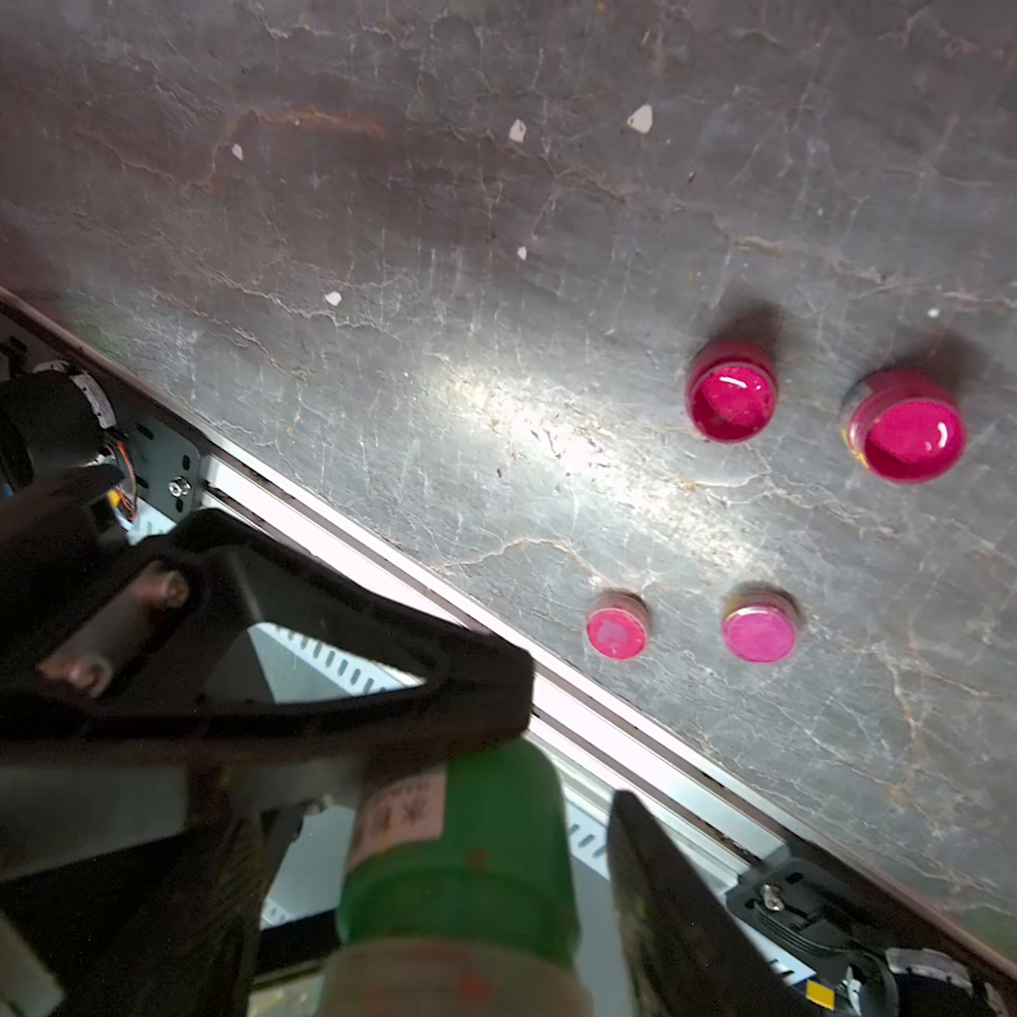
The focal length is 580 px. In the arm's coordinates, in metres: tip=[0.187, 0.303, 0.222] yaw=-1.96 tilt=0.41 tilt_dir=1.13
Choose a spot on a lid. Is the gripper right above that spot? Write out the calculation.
Lid: pixel (453, 987)
Where the gripper would land: (621, 428)
Offset right in the picture: about 0.012 m (as if seen from straight overhead; perspective puts the point's pixel left of the landing spot)
Offset up in the picture: about 0.016 m (as if seen from straight overhead; perspective puts the point's pixel below the landing spot)
Picture right, in the arm's axes = (cos(yaw), sin(yaw)) = (cos(-1.96), sin(-1.96)) = (-0.379, -0.925)
Picture up, in the arm's axes = (-sin(yaw), cos(yaw)) = (0.925, -0.379)
Move = offset right * picture right + offset up * picture up = 0.012 * (-0.379, -0.925) + 0.016 * (0.925, -0.379) = (0.010, -0.017) m
Goal = tip + move = (0.187, 0.303) + (0.010, -0.017) = (0.197, 0.286) m
Length of the move = sqrt(0.010^2 + (-0.017)^2) = 0.01972 m
Lined up (within 0.02 m)? 0.01972 < 0.02, so yes
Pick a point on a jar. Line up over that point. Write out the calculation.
Jar: pixel (462, 853)
Where the gripper would land: (621, 428)
Offset right in the picture: about 0.009 m (as if seen from straight overhead; perspective puts the point's pixel left of the landing spot)
Offset up in the picture: about 0.019 m (as if seen from straight overhead; perspective puts the point's pixel below the landing spot)
Picture right, in the arm's axes = (cos(yaw), sin(yaw)) = (cos(-1.96), sin(-1.96)) = (-0.379, -0.925)
Picture up, in the arm's axes = (-sin(yaw), cos(yaw)) = (0.925, -0.379)
Move = offset right * picture right + offset up * picture up = 0.009 * (-0.379, -0.925) + 0.019 * (0.925, -0.379) = (0.014, -0.016) m
Goal = tip + move = (0.187, 0.303) + (0.014, -0.016) = (0.201, 0.287) m
Length of the move = sqrt(0.014^2 + (-0.016)^2) = 0.021 m
Lined up before the move (within 0.02 m)? 0.021 >= 0.02, so no
